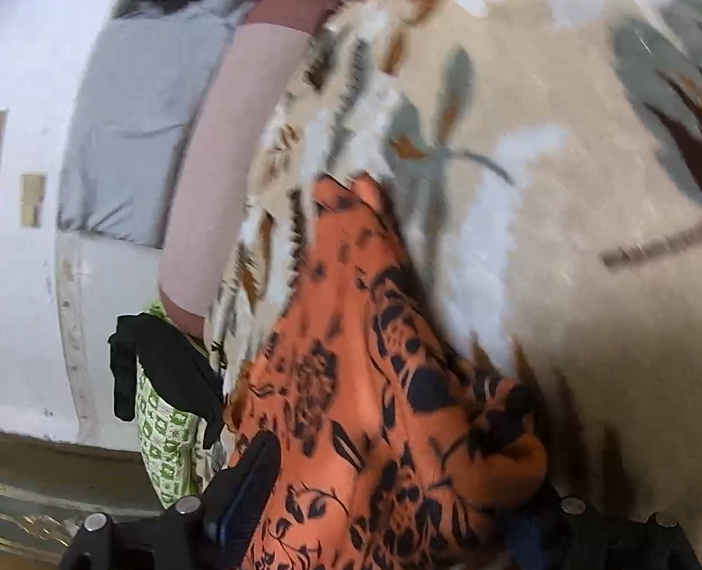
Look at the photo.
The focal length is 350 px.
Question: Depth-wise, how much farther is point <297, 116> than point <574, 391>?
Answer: 16.7 in

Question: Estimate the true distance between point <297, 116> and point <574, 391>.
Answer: 21.5 in

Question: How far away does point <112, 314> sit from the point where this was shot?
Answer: 37.4 in

